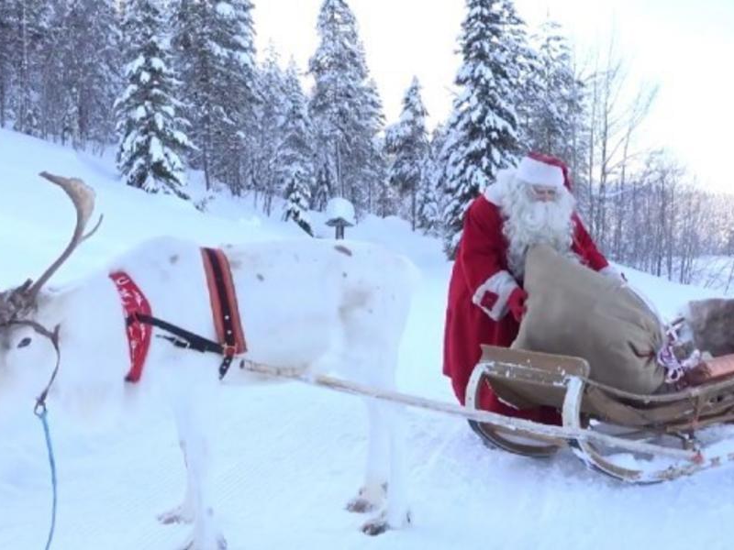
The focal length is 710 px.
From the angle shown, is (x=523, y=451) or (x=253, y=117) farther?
(x=253, y=117)

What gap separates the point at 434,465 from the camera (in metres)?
4.69

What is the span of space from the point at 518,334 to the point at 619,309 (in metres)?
0.61

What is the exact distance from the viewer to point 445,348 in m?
5.47

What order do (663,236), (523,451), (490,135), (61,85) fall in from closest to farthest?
1. (523,451)
2. (490,135)
3. (663,236)
4. (61,85)

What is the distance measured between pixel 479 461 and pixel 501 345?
83cm

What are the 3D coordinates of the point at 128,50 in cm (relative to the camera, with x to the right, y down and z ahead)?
(-1097, -1033, 3245)

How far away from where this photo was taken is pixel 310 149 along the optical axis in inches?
1660

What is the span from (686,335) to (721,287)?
31083 millimetres

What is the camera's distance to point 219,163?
40835 millimetres

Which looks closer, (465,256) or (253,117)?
(465,256)

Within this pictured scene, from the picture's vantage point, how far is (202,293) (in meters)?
3.53

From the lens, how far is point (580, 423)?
4127 mm

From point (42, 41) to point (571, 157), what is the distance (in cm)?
3552

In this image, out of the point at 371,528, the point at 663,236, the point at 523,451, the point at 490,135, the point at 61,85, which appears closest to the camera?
the point at 371,528

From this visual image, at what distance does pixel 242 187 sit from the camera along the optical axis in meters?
46.7

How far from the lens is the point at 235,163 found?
4183cm

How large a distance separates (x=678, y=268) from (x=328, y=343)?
38190 millimetres

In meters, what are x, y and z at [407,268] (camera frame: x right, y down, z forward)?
(0.24, -0.04, 4.21)

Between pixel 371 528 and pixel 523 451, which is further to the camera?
pixel 523 451

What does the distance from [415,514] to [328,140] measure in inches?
1442

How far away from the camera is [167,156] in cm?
2844

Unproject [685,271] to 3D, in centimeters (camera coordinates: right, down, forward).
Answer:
(1616, -16, 3657)
